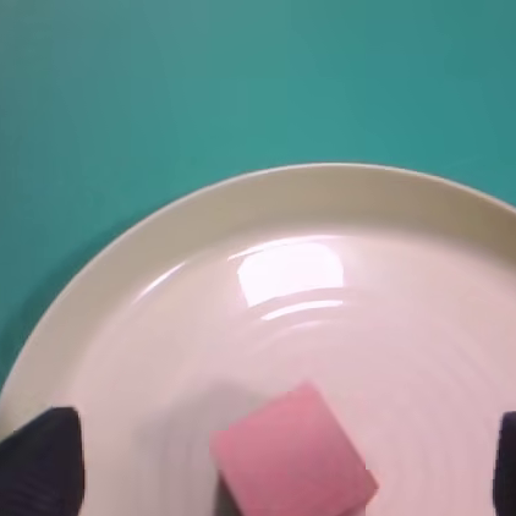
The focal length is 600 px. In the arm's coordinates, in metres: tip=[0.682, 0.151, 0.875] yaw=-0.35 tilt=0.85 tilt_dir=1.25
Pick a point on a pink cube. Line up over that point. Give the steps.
Pink cube: at (291, 468)
Going straight down, the gripper lands at: (286, 422)
Error right in the picture ≈ 0.001 m
Error up in the picture ≈ -0.011 m
Picture right, in the arm's axes = (cos(yaw), sin(yaw)) = (cos(-0.35), sin(-0.35)) = (0.939, -0.343)
Picture up, in the arm's axes = (-sin(yaw), cos(yaw)) = (0.343, 0.939)
Move = error right × picture right + error up × picture up = 0.001 × (0.939, -0.343) + (-0.011) × (0.343, 0.939) = (-0.003, -0.011) m
Target = tip + move = (0.682, 0.151) + (-0.003, -0.011) = (0.679, 0.140) m
Length of the move = √((-0.003)² + (-0.011)²) = 0.011 m
Lined up already (within 0.02 m)? 0.011 < 0.02, so yes
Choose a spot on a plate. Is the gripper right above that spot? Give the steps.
Plate: at (448, 245)
Going straight down, the gripper lands at: (286, 422)
Error right in the picture ≈ 0.056 m
Error up in the picture ≈ 0.065 m
Picture right, in the arm's axes = (cos(yaw), sin(yaw)) = (cos(-0.35), sin(-0.35)) = (0.939, -0.343)
Picture up, in the arm's axes = (-sin(yaw), cos(yaw)) = (0.343, 0.939)
Move = error right × picture right + error up × picture up = 0.056 × (0.939, -0.343) + 0.065 × (0.343, 0.939) = (0.075, 0.042) m
Target = tip + move = (0.682, 0.151) + (0.075, 0.042) = (0.757, 0.193) m
Length of the move = √(0.075² + 0.042²) = 0.086 m
Lined up (within 0.02 m)? 0.086 ≥ 0.02, so no
